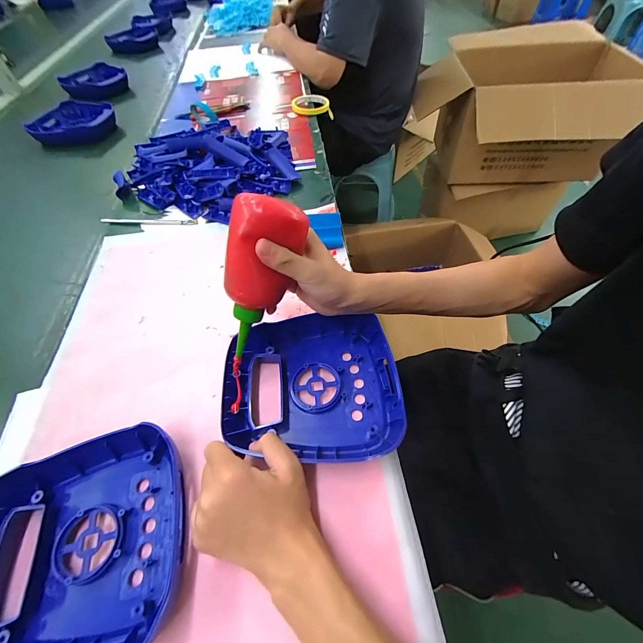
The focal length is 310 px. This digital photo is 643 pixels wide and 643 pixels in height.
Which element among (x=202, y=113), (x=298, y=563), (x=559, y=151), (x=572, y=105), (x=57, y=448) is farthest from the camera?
(x=559, y=151)

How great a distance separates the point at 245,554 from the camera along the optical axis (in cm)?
23.3

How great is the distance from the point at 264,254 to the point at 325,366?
151mm

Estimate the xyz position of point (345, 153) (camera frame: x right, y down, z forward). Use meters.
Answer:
(0.089, -0.626, 1.141)

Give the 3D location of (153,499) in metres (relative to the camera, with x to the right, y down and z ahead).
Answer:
(-0.160, 0.169, 0.292)

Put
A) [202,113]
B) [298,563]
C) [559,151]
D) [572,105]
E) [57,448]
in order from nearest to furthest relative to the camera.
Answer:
[298,563], [57,448], [202,113], [572,105], [559,151]

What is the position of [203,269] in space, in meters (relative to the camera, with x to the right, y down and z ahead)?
(-0.182, -0.080, 0.474)

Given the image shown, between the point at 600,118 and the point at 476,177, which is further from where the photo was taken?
the point at 476,177

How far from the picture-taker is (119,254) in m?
0.501

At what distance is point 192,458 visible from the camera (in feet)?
1.041

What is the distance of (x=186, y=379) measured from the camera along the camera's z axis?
0.372 metres

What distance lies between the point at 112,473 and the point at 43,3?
280.0 cm

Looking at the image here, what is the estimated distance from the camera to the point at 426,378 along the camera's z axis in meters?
0.457

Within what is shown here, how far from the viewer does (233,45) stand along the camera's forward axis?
104.4cm

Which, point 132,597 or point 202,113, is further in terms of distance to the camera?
point 202,113

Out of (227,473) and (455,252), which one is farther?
(455,252)

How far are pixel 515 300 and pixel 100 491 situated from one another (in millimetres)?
491

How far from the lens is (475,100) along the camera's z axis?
946mm

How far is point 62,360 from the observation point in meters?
0.391

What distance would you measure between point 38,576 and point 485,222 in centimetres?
170.5

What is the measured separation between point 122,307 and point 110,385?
4.82 inches

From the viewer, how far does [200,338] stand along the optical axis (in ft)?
1.321

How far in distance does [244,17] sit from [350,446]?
5.297 ft
